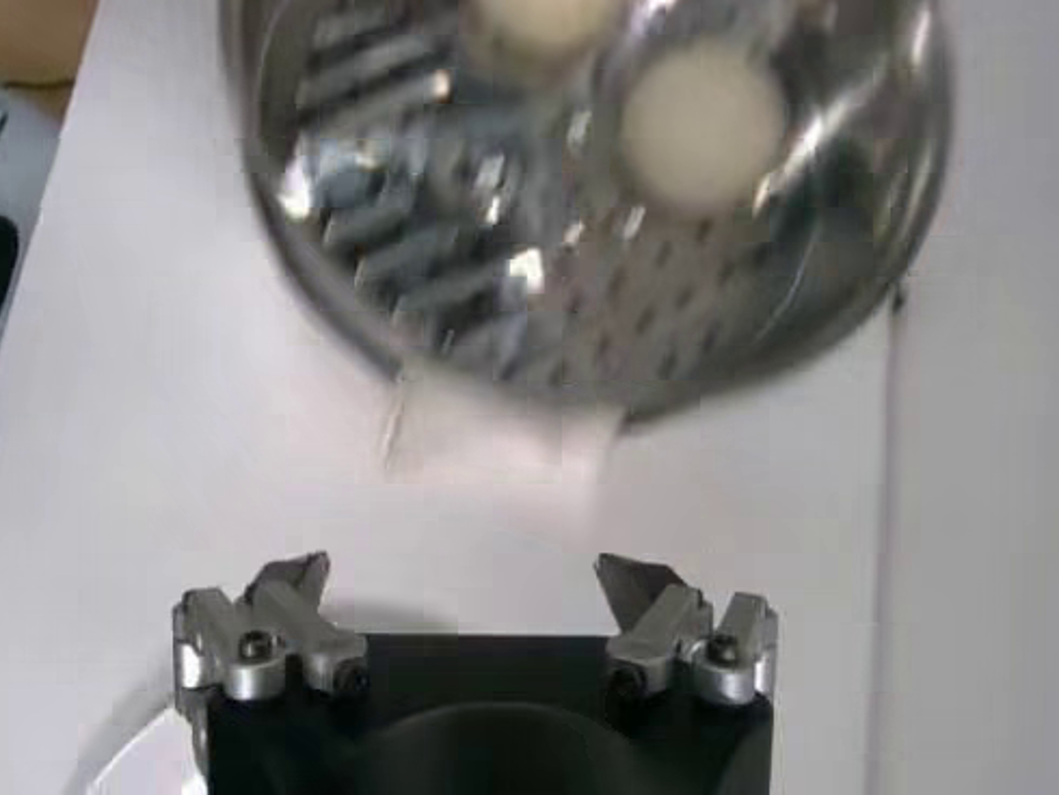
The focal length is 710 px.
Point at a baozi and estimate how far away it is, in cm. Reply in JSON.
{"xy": [705, 119], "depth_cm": 30.7}
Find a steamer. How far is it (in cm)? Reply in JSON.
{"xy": [446, 260], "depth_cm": 32.7}
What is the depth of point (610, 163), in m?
0.342
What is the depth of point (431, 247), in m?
0.326
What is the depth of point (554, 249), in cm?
33.6
